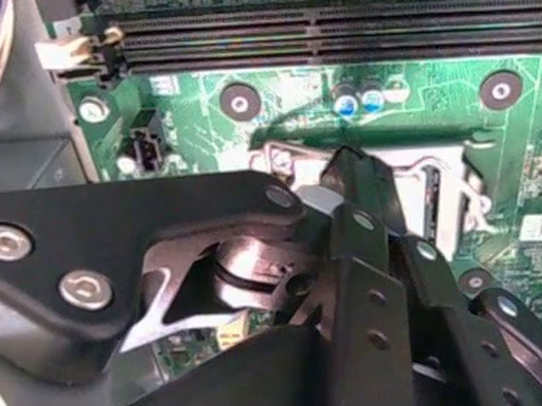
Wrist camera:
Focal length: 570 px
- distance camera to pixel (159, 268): 0.093 meters.
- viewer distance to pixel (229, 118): 0.174 meters.
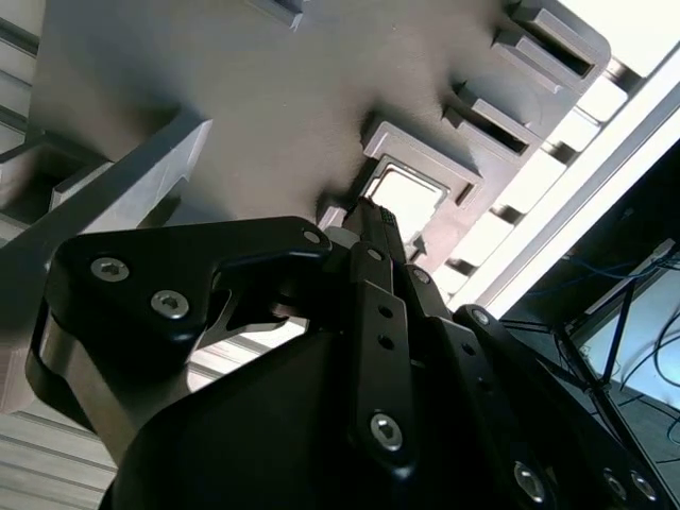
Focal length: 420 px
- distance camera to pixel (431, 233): 0.225 meters.
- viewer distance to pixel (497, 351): 0.108 meters.
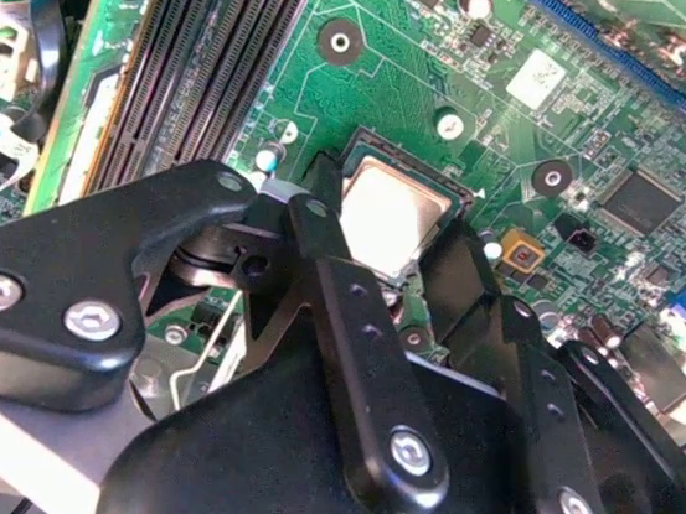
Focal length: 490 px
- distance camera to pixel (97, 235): 0.077 meters.
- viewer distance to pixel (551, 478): 0.072 meters.
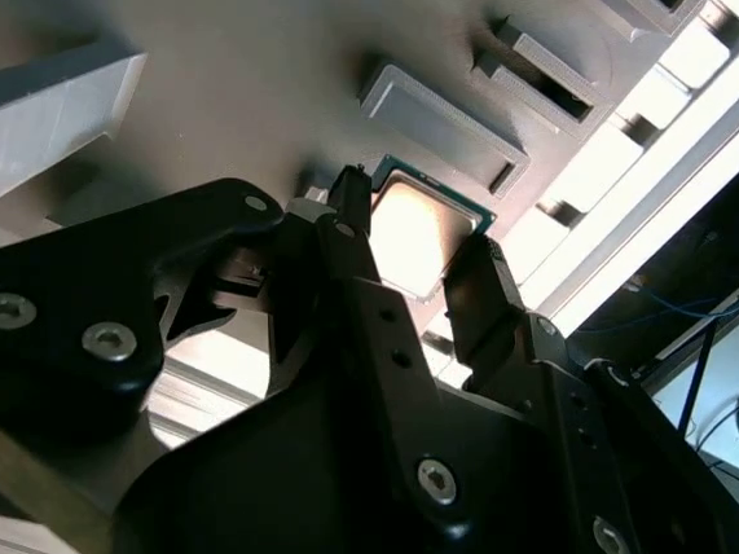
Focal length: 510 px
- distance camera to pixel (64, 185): 0.191 meters.
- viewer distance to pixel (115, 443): 0.065 meters.
